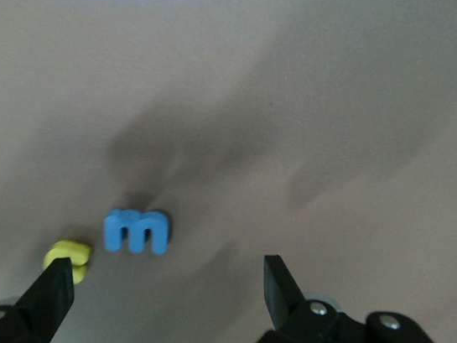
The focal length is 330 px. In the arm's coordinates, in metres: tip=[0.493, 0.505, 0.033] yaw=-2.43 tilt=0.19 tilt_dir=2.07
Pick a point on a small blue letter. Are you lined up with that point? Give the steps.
Small blue letter: pixel (130, 220)
Spot straight below the gripper: (174, 225)
Error right in the picture ≈ -0.024 m
Error up in the picture ≈ 0.007 m
Picture right, in the arm's axes = (cos(yaw), sin(yaw)) = (cos(-2.43), sin(-2.43)) = (-0.757, -0.653)
Picture up, in the arm's axes = (-sin(yaw), cos(yaw)) = (0.653, -0.757)
Move = error right × picture right + error up × picture up = -0.024 × (-0.757, -0.653) + 0.007 × (0.653, -0.757) = (0.023, 0.010) m
Goal = tip + move = (0.493, 0.505) + (0.023, 0.010) = (0.516, 0.515) m
Length of the move = √(0.023² + 0.010²) = 0.025 m
Lined up (within 0.02 m)? 0.025 ≥ 0.02, so no
